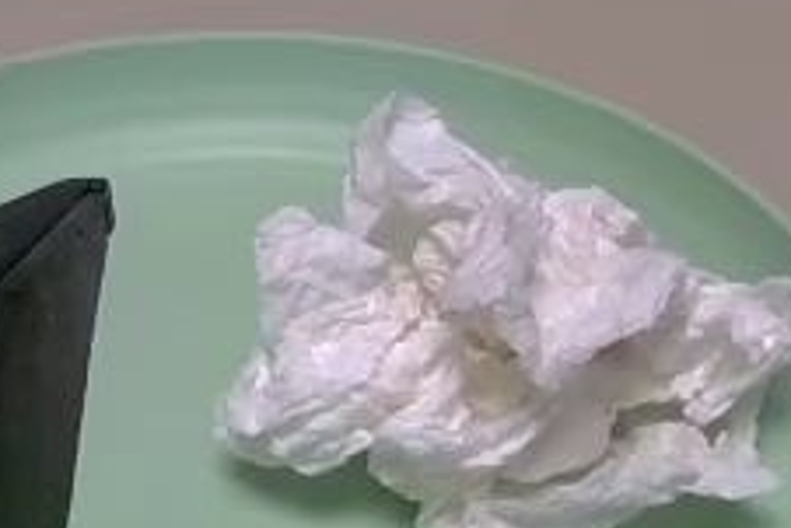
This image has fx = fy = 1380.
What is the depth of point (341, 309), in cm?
18.6
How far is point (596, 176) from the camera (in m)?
0.25
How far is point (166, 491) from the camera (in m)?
0.20
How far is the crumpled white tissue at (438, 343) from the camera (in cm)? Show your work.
Actual span ≈ 7.6 cm
Edge pixels: (258, 259), (765, 496)
Span in the image = √((765 - 258)² + (496 - 259)²) = 560 px
Depth = focal length · actual span / span in the image = 1380 · 7.6 / 560 = 18.7 cm
